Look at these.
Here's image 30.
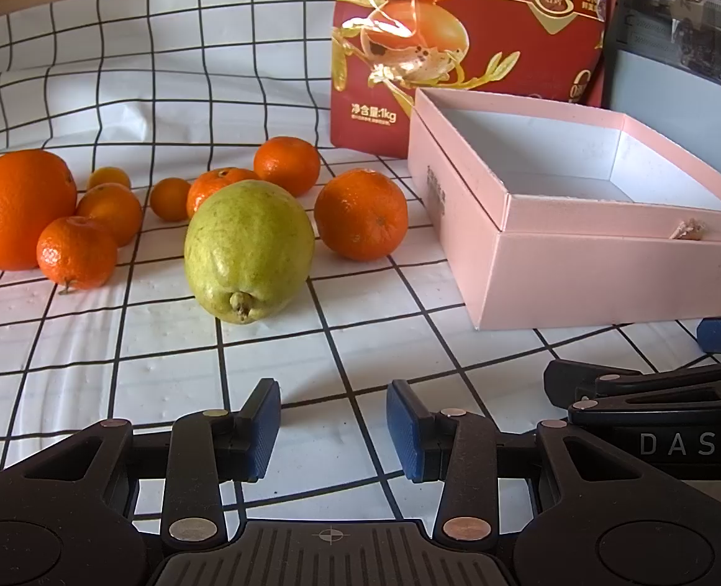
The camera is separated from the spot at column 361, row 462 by 0.154m.
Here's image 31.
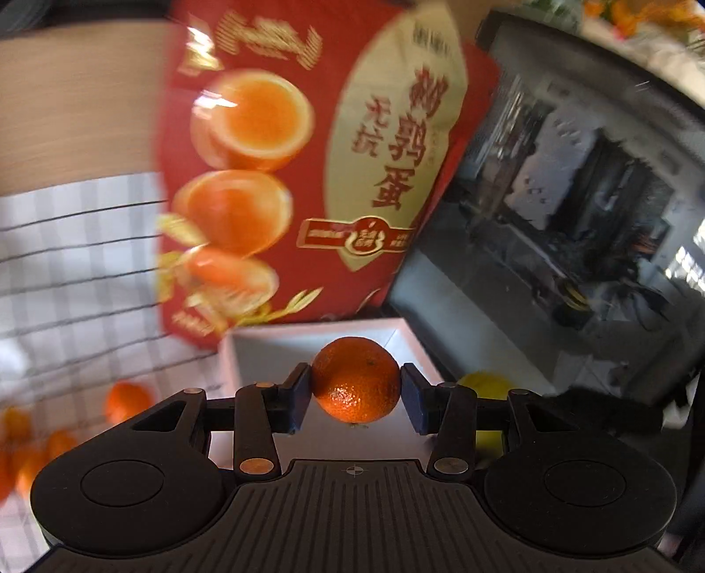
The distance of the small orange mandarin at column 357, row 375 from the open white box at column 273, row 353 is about 0.207m.
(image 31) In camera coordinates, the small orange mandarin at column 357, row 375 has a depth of 0.131m.
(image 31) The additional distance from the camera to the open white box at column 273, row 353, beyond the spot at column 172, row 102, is 0.145m.
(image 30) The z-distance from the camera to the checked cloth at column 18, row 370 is 0.172m.
